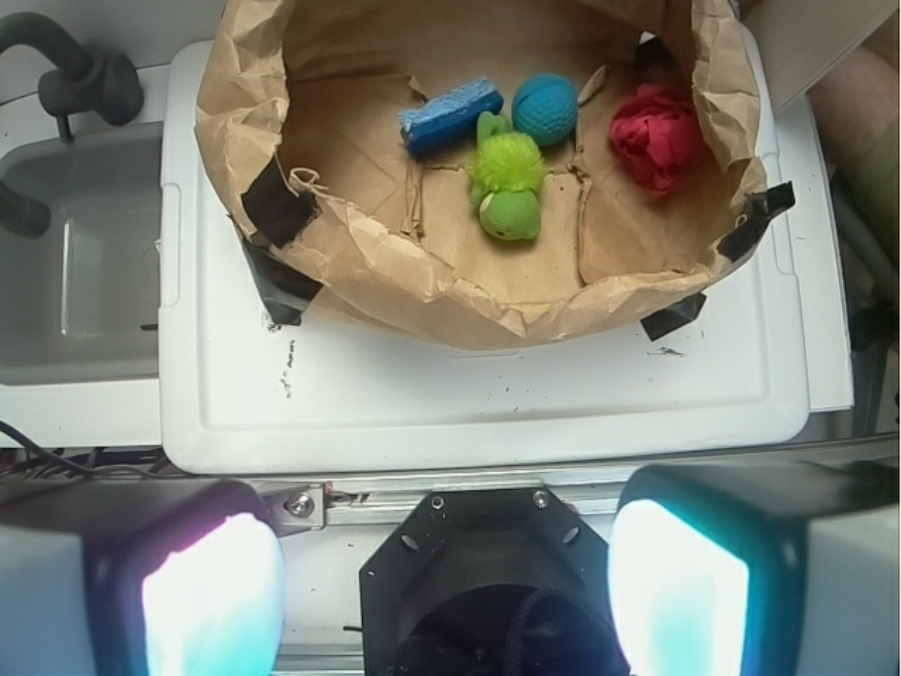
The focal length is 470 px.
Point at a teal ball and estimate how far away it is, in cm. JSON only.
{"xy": [545, 111], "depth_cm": 26.3}
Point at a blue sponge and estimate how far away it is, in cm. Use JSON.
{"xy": [451, 114], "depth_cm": 27.0}
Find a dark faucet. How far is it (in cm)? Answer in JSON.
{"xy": [69, 85], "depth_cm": 28.8}
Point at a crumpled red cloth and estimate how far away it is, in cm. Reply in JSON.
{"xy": [652, 135], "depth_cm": 24.5}
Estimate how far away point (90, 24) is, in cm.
28.0
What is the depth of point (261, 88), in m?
0.199
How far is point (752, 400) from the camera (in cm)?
27.9
